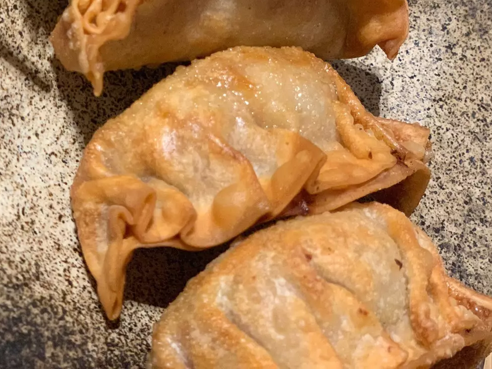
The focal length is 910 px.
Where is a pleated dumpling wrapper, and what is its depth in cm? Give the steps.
Pixel: (234, 158)
Endpoints: (74, 200), (425, 129)
Span in the image = sqrt((425 - 74)**2 + (200 - 129)**2) = 358 px
Physical span ~ 7.8 cm
Distance = focal length * physical span / span in the image = 910 * 7.8 / 358 = 19.8 cm
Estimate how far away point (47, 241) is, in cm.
20.2
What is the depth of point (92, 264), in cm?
19.7
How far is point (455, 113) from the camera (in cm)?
25.7
